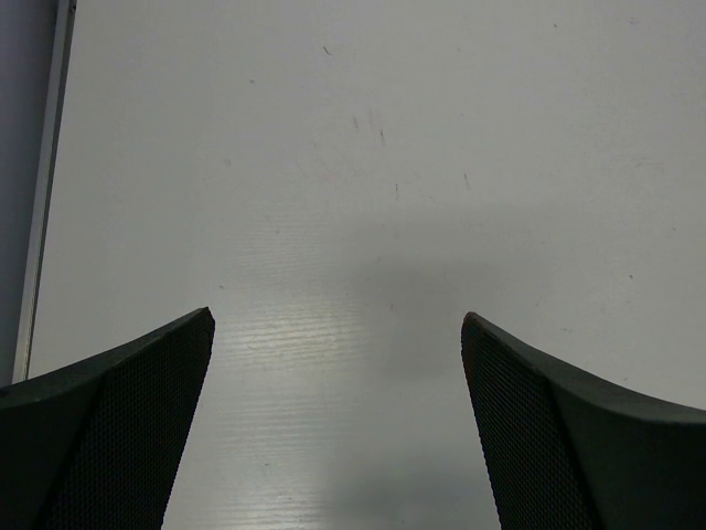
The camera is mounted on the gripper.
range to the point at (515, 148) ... 39.9 centimetres.
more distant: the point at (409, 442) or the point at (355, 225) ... The point at (355, 225).
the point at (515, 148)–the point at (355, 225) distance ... 16.8 centimetres.
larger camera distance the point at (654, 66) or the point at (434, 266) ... The point at (654, 66).
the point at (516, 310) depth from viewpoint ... 35.6 centimetres.
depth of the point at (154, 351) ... 10.8 centimetres.
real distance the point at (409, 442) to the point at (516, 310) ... 13.7 centimetres.
